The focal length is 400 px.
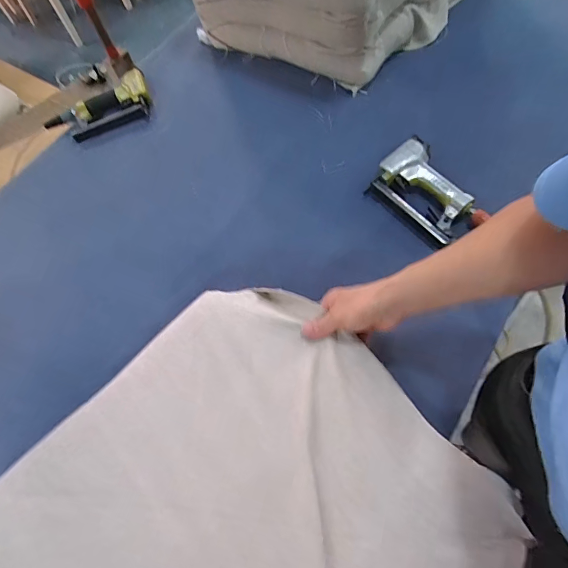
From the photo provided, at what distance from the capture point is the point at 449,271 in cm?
46.3

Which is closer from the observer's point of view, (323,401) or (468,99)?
(323,401)

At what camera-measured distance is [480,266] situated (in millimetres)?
444

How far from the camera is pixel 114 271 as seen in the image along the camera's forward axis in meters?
0.753

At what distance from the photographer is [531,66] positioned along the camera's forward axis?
965mm

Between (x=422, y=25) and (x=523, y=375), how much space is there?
773mm

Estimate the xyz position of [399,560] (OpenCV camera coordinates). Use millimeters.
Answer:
(129, 309, 442)

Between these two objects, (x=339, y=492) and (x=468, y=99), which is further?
(x=468, y=99)

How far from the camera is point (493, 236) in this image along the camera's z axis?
1.404 feet

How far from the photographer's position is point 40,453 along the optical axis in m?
0.514

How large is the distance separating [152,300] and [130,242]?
0.140 m

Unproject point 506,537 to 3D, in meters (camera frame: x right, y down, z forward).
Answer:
(0.265, 0.302, 0.470)

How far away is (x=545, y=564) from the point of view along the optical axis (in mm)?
493

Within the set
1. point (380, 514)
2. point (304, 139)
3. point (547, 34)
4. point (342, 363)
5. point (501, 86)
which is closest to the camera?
point (380, 514)

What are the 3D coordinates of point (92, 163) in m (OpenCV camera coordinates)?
(-0.414, -0.260, 0.853)

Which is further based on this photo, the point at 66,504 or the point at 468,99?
the point at 468,99

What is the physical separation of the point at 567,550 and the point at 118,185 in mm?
929

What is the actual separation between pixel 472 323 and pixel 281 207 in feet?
1.233

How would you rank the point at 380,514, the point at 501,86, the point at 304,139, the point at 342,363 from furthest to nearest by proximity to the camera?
the point at 501,86 → the point at 304,139 → the point at 342,363 → the point at 380,514

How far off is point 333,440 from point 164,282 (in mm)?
414

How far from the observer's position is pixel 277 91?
2.784 ft

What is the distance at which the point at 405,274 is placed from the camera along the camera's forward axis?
19.38 inches

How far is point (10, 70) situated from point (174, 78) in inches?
68.61
